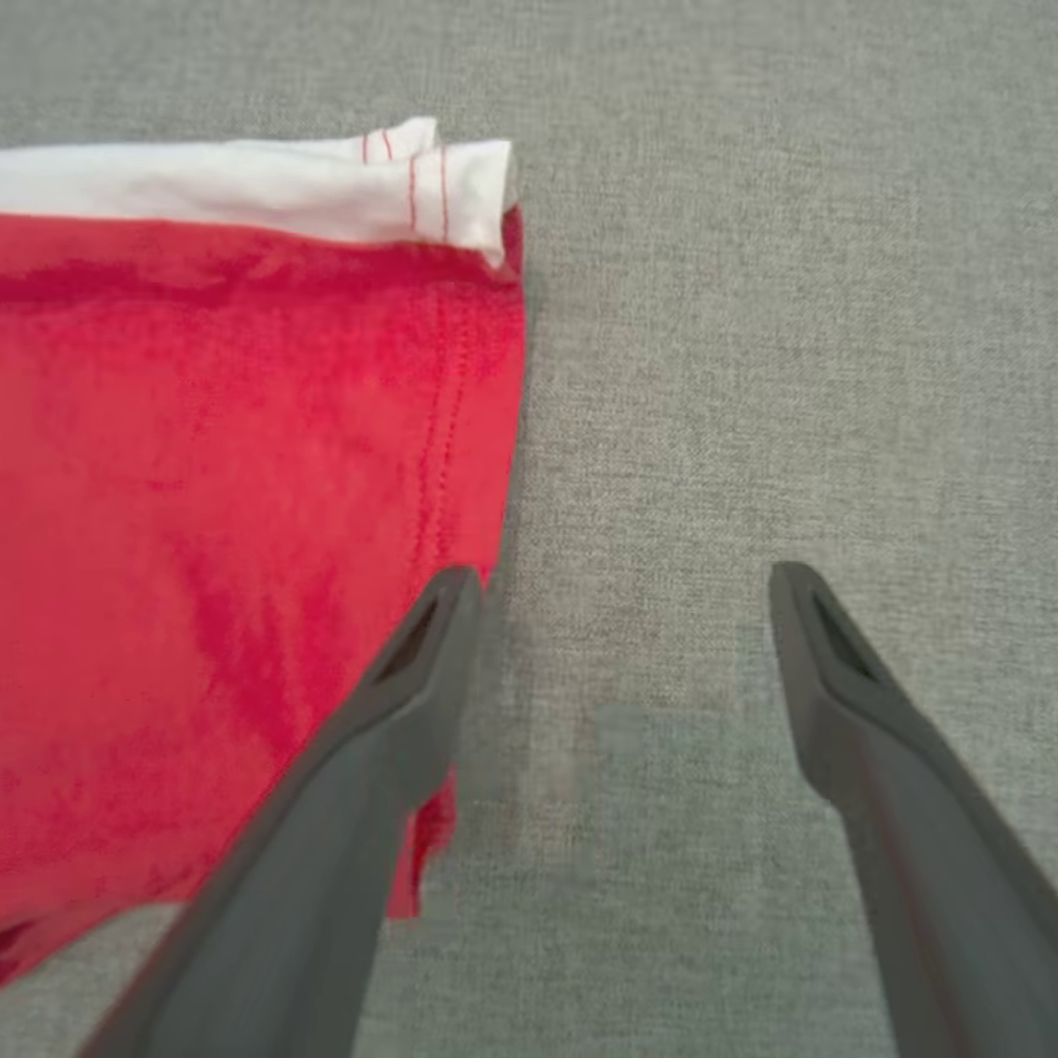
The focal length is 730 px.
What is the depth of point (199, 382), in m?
0.15
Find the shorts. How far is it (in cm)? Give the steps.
Location: (53, 559)
Edges: (90, 146), (90, 930)
Span in pixels = 930 - 146 = 784 px
Actual span ≈ 14.5 cm
Depth = focal length × actual span / span in pixels = 730 × 14.5 / 784 = 13.5 cm
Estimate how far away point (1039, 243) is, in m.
0.17
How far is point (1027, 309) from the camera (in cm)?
16.8
